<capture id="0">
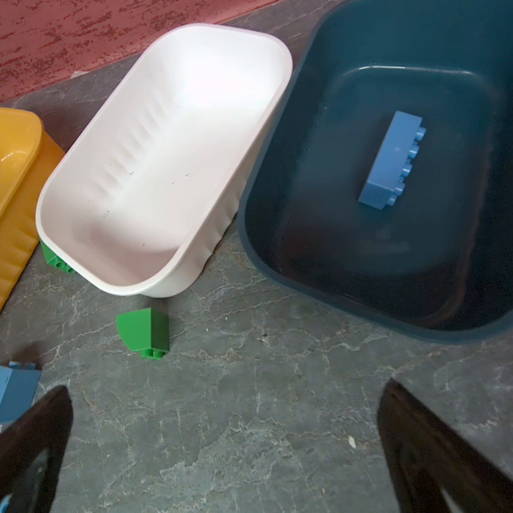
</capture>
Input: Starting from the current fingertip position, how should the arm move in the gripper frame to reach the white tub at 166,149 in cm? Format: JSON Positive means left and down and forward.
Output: {"left_cm": 5.5, "down_cm": -0.4, "forward_cm": 28.1}
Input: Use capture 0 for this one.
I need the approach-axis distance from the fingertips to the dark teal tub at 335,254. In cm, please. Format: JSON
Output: {"answer_cm": 14.8}
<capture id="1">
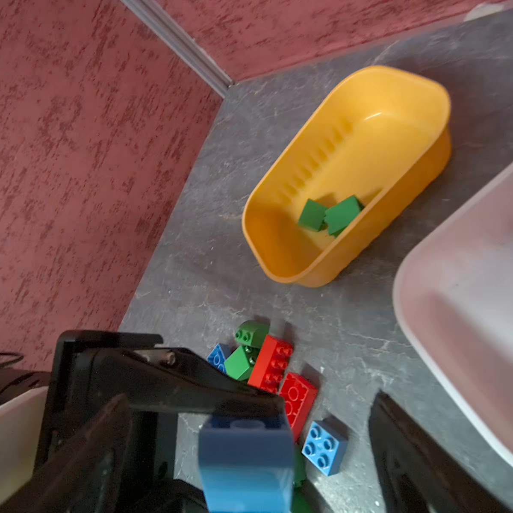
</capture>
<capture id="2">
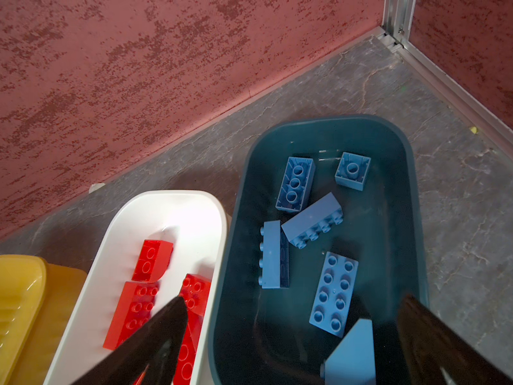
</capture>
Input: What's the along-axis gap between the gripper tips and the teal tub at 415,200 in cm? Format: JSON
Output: {"answer_cm": 8.7}
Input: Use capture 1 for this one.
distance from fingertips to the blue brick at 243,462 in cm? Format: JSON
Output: {"answer_cm": 1.4}
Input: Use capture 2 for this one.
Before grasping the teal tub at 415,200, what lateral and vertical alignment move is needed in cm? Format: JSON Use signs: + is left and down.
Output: {"left_cm": -10.3, "down_cm": 0.0}
